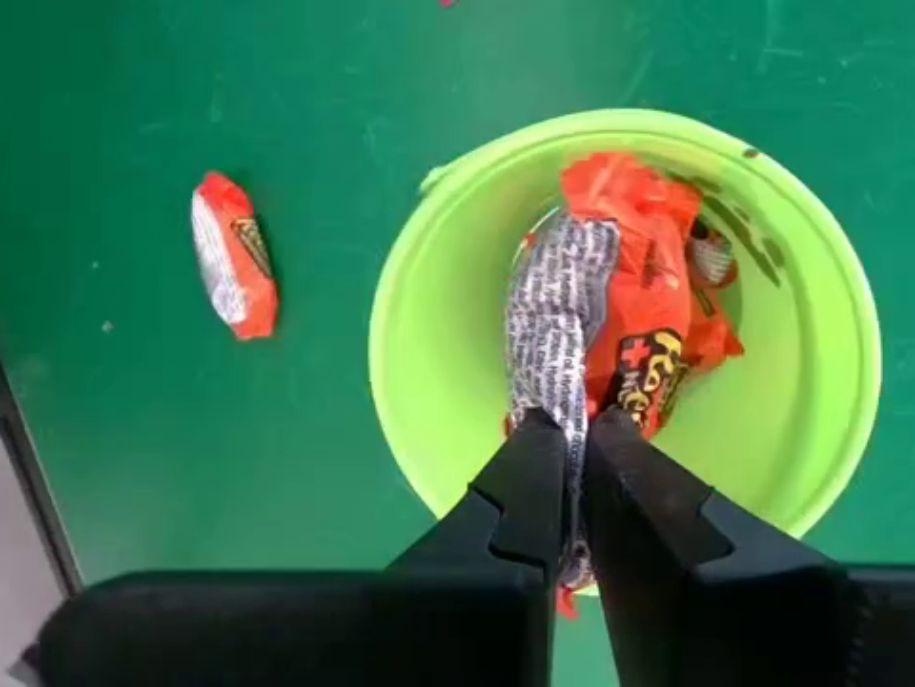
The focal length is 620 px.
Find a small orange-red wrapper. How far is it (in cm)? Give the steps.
Position in the image: (233, 256)
Endpoints: (211, 171), (253, 336)
Span in pixels = sqrt((253 - 211)**2 + (336 - 171)**2) = 170 px
Physical span ~ 8.3 cm
Distance from the camera = focal length * physical span / span in pixels = 620 * 8.3 / 170 = 30.3 cm
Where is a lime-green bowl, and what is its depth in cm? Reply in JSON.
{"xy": [767, 430], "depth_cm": 21.6}
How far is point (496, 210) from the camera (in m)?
0.22
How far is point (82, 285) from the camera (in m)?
0.34
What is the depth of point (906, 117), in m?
0.25
